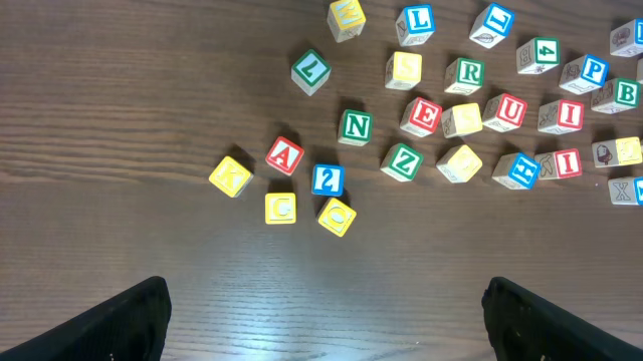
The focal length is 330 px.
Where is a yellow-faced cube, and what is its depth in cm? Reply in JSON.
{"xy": [336, 217], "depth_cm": 32.8}
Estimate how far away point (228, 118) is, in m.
0.350
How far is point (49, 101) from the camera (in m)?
0.333
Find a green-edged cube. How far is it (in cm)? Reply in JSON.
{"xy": [403, 160], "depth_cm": 33.7}
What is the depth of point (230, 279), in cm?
34.3
